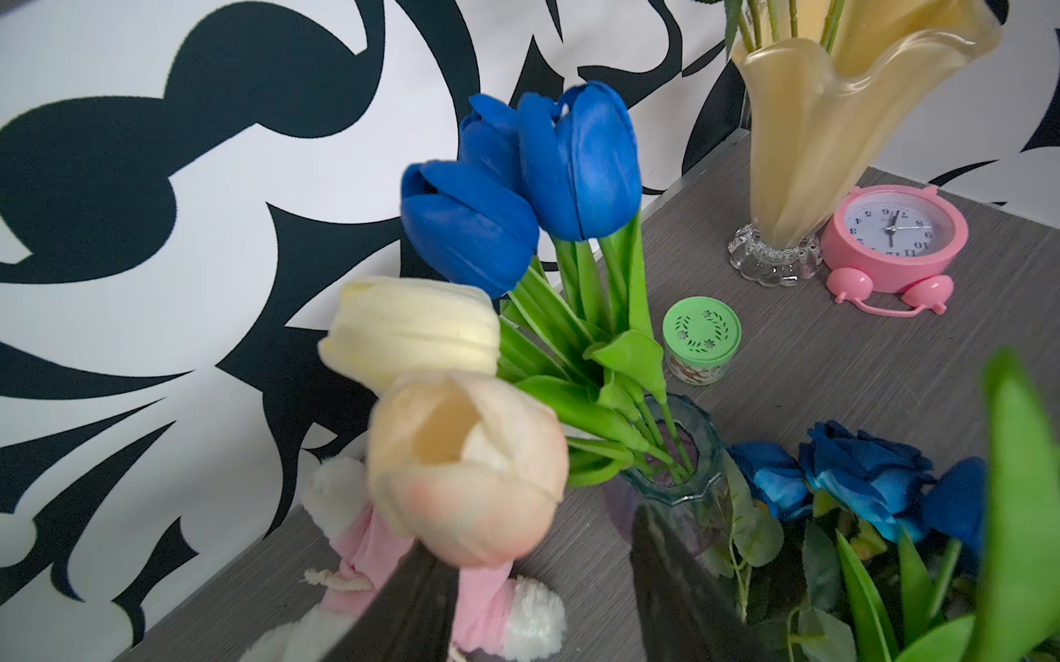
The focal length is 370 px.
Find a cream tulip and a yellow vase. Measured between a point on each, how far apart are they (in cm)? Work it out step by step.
Cream tulip: at (406, 325), depth: about 8.7 cm
Yellow vase: at (830, 104), depth: about 24.4 cm
Difference across the image: about 26.0 cm
Depth difference = 24.4 - 8.7 = 15.7 cm
Distance = sqrt(difference across the image^2 + depth difference^2) = sqrt(26.0^2 + 15.7^2) = 30.4 cm
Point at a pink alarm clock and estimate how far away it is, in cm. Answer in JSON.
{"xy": [896, 233], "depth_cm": 37.4}
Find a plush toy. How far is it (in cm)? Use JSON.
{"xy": [509, 619], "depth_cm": 26.4}
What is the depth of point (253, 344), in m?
0.31
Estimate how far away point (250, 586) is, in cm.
37.3
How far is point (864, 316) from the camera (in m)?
0.36
